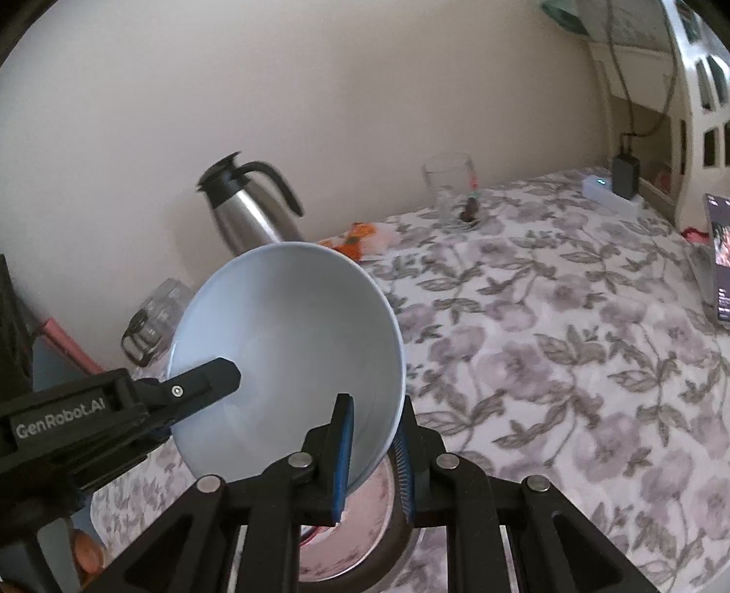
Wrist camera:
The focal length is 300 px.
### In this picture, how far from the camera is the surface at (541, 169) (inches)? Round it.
roughly 21 inches

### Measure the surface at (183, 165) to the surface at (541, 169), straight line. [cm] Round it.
roughly 79 centimetres

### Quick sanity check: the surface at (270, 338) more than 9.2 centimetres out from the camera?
yes

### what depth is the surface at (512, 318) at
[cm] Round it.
roughly 32 centimetres

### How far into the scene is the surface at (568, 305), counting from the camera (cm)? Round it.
roughly 29 centimetres

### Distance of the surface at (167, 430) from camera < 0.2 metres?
yes

